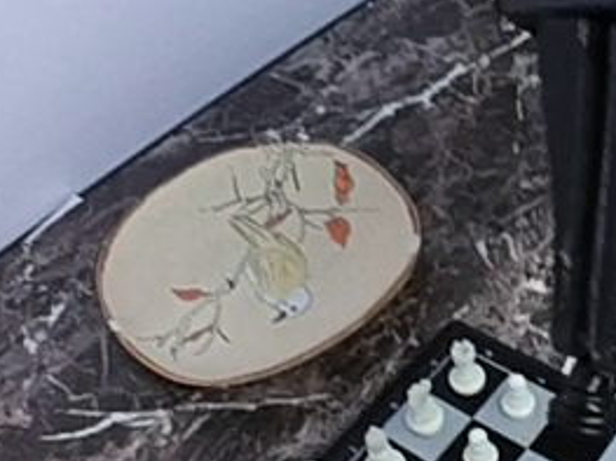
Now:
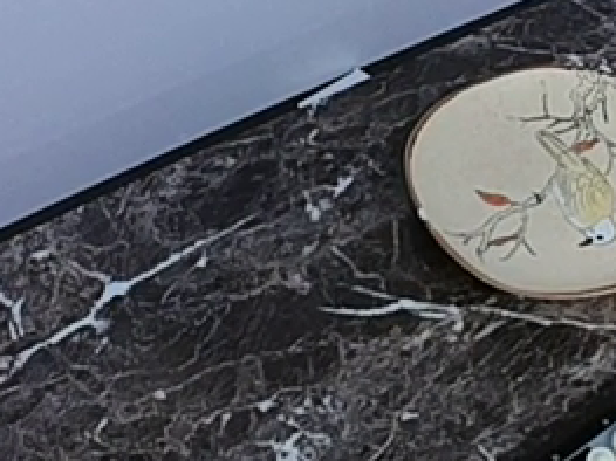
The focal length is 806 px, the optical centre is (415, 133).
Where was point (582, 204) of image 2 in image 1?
[274, 279]
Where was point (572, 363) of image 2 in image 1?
[280, 443]
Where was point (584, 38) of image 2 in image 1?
[282, 111]
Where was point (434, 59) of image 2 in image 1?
[138, 169]
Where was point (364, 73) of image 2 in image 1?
[78, 198]
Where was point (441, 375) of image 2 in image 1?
out of view
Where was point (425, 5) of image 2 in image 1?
[123, 118]
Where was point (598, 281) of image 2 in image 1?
[290, 354]
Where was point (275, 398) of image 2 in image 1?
out of view
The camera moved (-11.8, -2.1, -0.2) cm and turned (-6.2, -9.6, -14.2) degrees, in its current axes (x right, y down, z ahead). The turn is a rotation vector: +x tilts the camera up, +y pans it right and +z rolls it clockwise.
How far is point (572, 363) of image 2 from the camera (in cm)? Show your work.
In image 1: (280, 443)
Lens distortion: too large to triangulate
Depth ≈ 41.5 cm
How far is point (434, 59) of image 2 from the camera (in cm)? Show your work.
In image 1: (138, 169)
Lens distortion: too large to triangulate
Depth ≈ 61.9 cm
